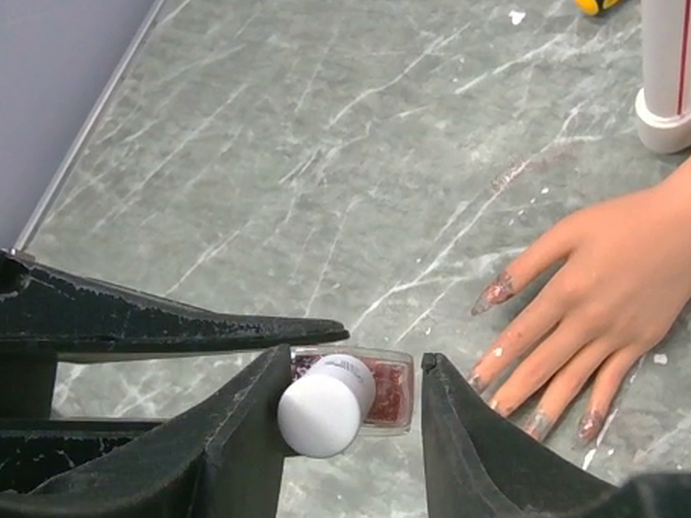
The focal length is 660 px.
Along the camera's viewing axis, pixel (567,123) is 17.0 in out.
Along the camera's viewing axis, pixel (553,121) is 17.2 in out.
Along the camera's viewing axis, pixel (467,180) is 17.8 in out.
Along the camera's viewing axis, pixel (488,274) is 16.8 in out.
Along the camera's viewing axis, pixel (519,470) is 3.1 in out.
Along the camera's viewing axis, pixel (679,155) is 15.6 in out.
